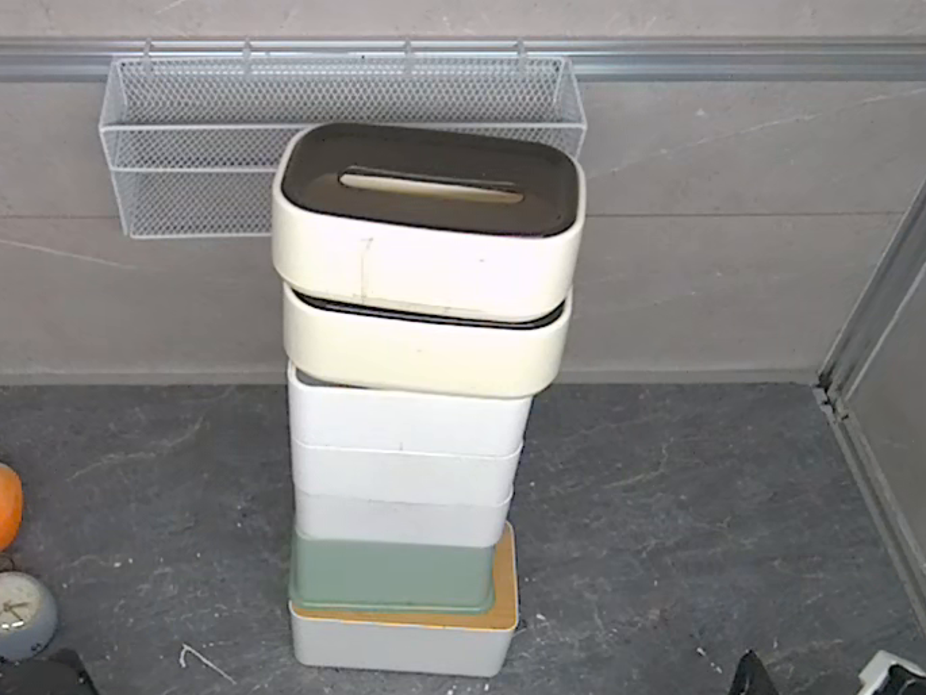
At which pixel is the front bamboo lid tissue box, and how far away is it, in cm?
(463, 476), 77.5 cm
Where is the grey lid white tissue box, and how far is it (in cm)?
(322, 414), 72.6 cm
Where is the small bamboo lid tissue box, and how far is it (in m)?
(322, 521), 0.829 m
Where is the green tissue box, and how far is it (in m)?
(327, 576), 0.894 m
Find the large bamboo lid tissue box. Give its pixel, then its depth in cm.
(388, 644), 92.1 cm
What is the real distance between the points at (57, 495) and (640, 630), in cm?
65.1
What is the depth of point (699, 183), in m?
1.061
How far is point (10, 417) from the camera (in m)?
1.196
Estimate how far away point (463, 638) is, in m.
0.914
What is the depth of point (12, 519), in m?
1.031
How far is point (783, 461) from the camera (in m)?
1.163
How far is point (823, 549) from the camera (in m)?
1.084
